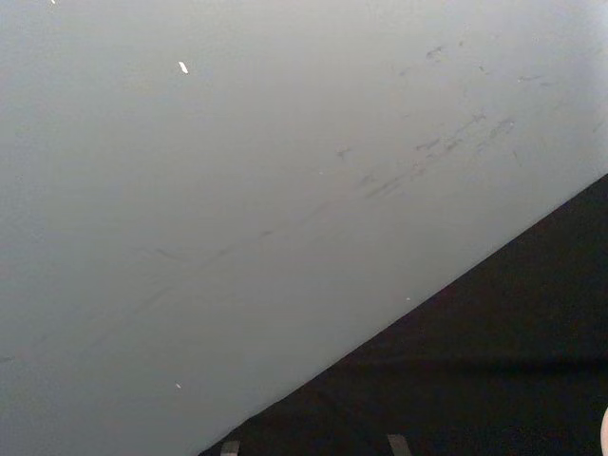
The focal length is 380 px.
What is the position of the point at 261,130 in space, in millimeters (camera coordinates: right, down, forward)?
(-43, -90, 366)

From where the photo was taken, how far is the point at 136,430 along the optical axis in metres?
0.361

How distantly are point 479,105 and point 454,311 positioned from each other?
27.0 cm

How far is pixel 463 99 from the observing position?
1.452 feet

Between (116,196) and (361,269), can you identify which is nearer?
(116,196)

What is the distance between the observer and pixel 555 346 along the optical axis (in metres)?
0.242

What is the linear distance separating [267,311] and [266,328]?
19 mm

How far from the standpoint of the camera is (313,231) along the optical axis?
1.308 ft

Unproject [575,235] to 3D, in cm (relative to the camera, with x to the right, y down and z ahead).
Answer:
(22.7, 1.1, 31.2)

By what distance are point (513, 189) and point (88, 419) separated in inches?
20.91

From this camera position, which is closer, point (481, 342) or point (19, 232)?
point (481, 342)

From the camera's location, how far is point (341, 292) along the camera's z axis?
0.419 m

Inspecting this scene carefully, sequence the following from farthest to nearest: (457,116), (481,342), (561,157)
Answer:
(561,157), (457,116), (481,342)

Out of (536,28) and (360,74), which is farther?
(536,28)

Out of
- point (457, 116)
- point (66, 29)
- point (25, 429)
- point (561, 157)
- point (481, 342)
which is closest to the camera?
point (481, 342)

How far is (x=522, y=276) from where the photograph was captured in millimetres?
304

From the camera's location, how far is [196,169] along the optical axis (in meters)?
0.350

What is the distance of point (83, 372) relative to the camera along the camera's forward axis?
0.338 m

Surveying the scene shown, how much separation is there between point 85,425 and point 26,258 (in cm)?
16.4

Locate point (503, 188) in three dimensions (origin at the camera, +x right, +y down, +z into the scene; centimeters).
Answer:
(24.8, -4.2, 46.7)

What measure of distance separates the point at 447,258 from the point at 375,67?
0.772 feet

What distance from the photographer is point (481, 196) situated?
1.518 ft

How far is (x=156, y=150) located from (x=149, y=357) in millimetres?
196
